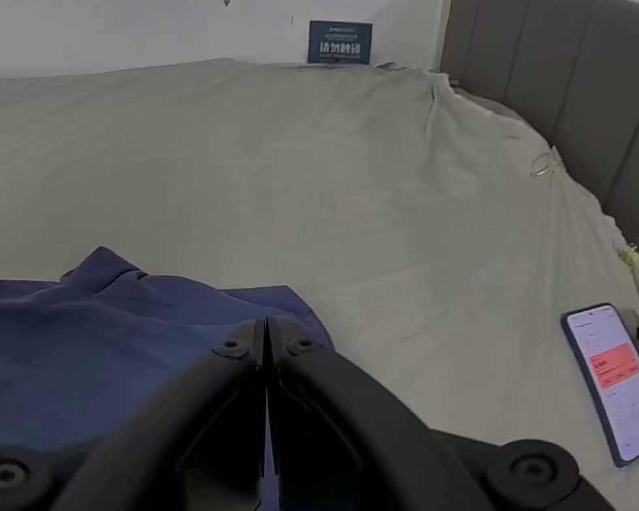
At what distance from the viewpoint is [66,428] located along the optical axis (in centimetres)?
20.2

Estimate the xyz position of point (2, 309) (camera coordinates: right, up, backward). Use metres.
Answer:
(-0.262, -0.065, -0.240)

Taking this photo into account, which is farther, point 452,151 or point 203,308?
point 452,151

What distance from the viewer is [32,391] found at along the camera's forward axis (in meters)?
0.21

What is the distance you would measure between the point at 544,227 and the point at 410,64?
750 millimetres

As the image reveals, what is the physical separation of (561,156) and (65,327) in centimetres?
67.3

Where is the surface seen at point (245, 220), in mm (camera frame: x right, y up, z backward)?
(-80, 37, -394)

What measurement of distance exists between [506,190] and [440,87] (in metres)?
0.35

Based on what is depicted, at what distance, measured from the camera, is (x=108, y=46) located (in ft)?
2.49

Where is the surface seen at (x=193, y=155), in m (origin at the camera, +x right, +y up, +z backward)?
(-0.173, 0.134, -0.476)

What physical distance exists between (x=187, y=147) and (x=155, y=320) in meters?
0.31

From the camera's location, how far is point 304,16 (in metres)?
0.81

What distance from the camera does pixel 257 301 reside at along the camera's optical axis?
30.8 cm

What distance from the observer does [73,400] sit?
21.8cm

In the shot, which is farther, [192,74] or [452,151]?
[192,74]

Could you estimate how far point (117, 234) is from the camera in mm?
354

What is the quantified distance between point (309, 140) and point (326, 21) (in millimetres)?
531

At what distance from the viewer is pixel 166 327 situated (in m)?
0.27

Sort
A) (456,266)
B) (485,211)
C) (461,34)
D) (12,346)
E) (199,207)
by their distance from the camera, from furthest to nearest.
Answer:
(461,34), (485,211), (199,207), (456,266), (12,346)

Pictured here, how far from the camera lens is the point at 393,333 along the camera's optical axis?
1.027ft

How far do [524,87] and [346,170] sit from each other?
15.58 inches

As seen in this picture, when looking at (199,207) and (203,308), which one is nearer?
(203,308)

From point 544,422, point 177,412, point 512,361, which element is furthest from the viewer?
point 512,361
